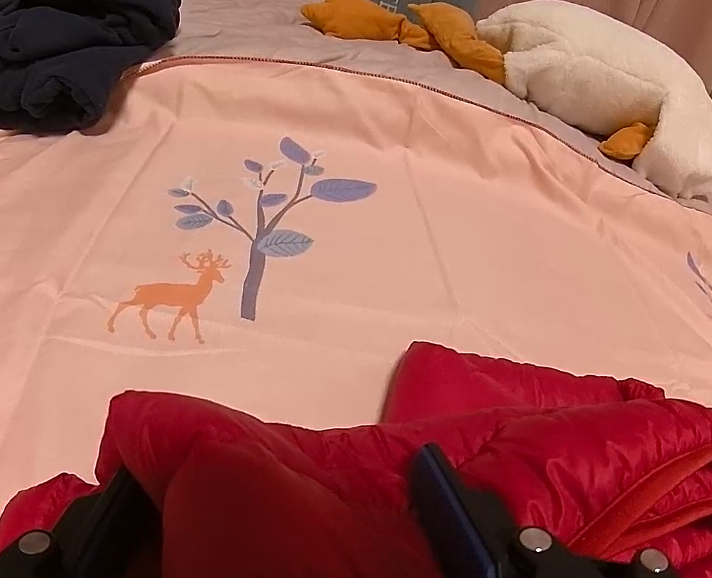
How much distance separates the camera from the white plush goose at (602,83) in m? Format: JSON
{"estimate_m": 0.536}
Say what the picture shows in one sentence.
The picture shows a pink printed sheet with a puffy red garment, a dark folded garment and a white and orange plush toy on or around it.
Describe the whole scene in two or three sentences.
A pink sheet printed with an orange deer and a tree with bluish-purple leaves is spread out like bedding. A puffy red garment lies at the front near the gripper's jaws, and a dark folded garment sits at the back left. At the back right is a white plush toy with orange parts.
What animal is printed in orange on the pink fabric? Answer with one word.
Deer
